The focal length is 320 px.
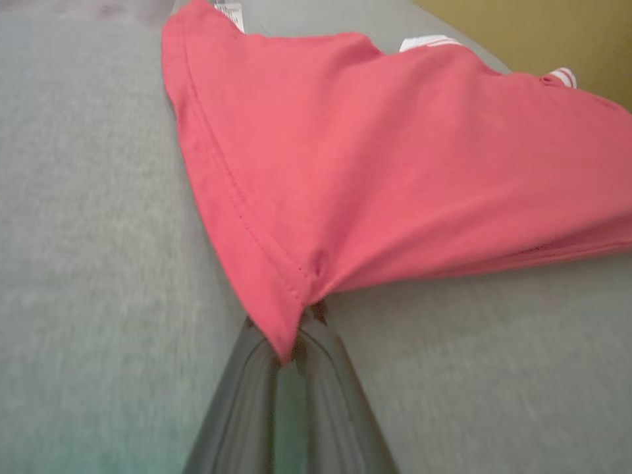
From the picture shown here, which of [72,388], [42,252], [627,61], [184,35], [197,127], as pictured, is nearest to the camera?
[72,388]

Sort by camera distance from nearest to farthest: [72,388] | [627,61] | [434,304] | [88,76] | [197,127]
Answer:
1. [72,388]
2. [434,304]
3. [197,127]
4. [88,76]
5. [627,61]

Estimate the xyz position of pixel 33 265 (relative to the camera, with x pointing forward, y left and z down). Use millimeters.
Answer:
(93, 90, 9)

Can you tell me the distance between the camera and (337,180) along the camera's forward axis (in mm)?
134

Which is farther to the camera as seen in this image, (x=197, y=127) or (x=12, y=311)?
(x=197, y=127)

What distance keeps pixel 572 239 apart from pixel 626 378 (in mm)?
64

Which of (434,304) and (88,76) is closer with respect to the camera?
(434,304)

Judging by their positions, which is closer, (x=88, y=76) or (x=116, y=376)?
(x=116, y=376)

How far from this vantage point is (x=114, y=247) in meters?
0.10

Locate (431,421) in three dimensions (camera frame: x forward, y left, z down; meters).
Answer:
(0.099, -0.035, 0.056)

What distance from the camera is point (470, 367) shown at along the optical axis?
11.4 cm

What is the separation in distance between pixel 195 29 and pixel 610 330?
11.03 inches

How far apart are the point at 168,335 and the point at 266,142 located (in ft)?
0.31

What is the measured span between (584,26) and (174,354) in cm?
87.7

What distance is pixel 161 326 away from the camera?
0.09 meters

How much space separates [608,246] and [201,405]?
20.4 centimetres

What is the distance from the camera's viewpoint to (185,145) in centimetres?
14.3

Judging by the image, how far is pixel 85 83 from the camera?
0.17 metres

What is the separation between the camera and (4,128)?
12.9cm

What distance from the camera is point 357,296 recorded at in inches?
4.72

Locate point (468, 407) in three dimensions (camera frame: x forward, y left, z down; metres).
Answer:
(0.105, -0.049, 0.055)

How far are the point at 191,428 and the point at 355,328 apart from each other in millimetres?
59

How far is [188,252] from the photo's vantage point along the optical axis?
0.11m
